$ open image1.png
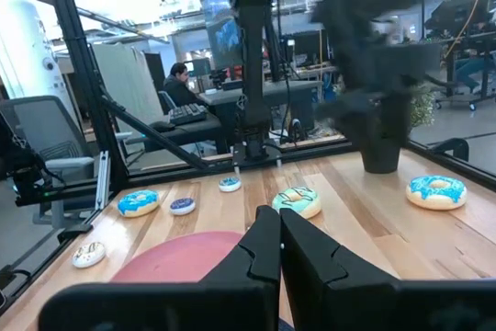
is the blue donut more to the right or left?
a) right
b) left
b
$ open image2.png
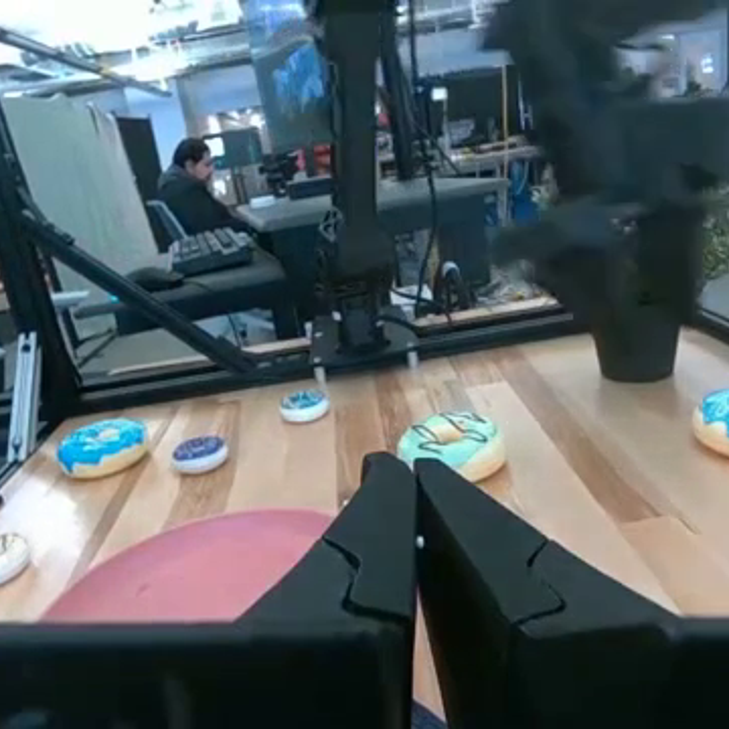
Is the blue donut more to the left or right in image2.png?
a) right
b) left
b
